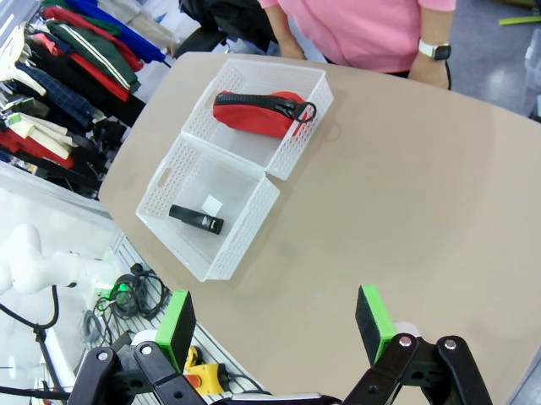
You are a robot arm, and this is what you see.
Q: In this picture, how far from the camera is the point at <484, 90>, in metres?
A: 1.232
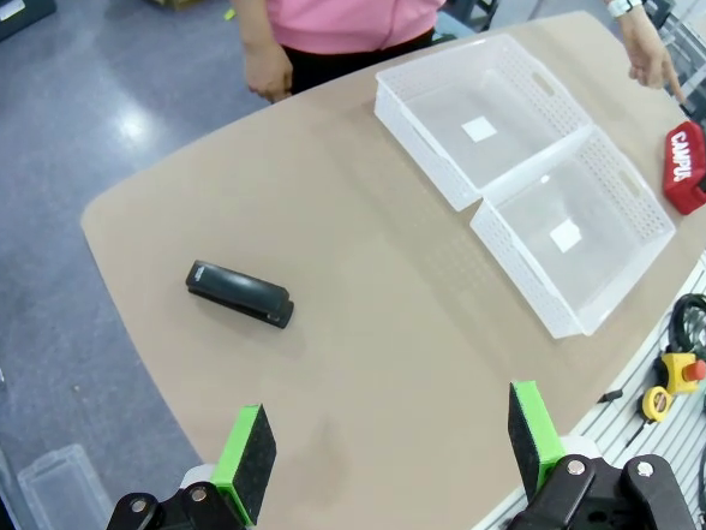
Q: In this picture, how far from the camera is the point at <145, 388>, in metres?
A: 1.244
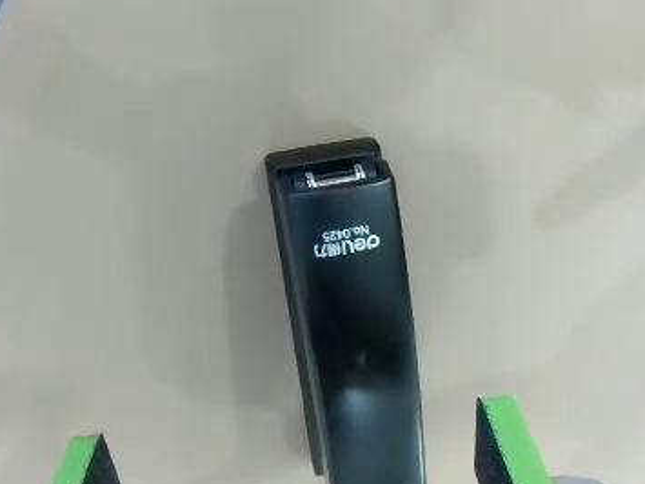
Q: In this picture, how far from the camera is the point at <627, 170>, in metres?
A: 0.205
